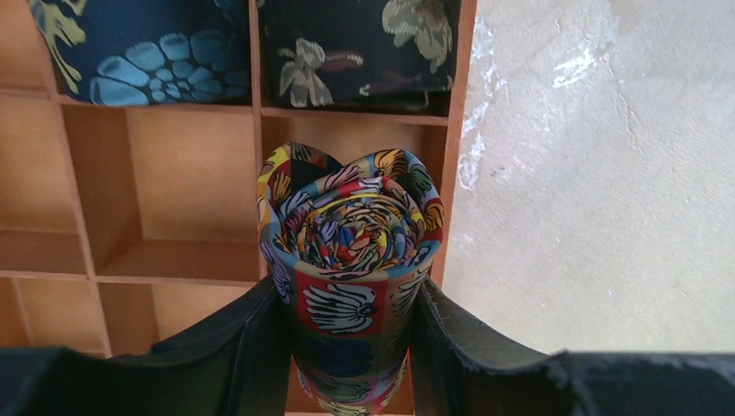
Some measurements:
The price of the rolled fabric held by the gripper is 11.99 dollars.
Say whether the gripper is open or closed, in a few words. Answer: closed around an object
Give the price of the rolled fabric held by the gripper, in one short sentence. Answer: The rolled fabric costs 11.99 dollars.
Could you estimate how far the dark flowered coil seen at 363,44 is from the camera, in centimeters? Number only. Answer: 11.4
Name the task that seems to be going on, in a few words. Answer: placing or removing rolled fabric in a divided organizer
Could you tell me how far apart the spot at pixel 678,151 and the spot seen at 147,44 really are, in centimeters? Number only. Answer: 27.5
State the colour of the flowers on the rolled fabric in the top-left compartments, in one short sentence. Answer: The flowers are mostly blue, with some yellowish ones at the left.
